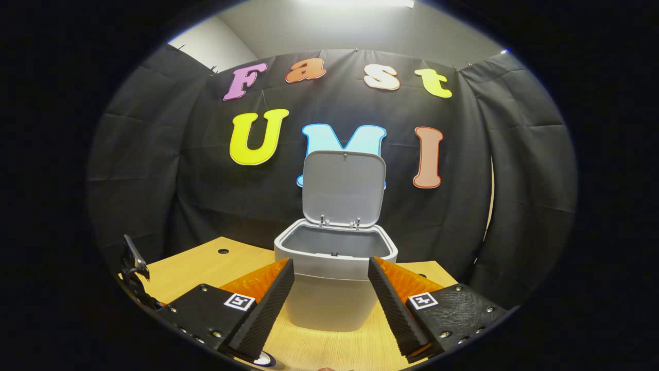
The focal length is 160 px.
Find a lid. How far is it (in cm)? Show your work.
Location: (344, 174)
Edge pixels: (302, 185), (383, 191)
Size in the image = √((383 - 302)² + (191 - 185)²) = 81 px
Actual size ≈ 19.2 cm
Depth = focal length × actual size / size in the image = 160 × 19.2 / 81 = 37.9 cm
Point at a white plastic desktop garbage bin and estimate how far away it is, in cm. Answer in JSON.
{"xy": [330, 241], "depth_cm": 40.7}
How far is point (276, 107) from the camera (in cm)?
63.4
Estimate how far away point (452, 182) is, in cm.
60.4
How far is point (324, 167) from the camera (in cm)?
37.0
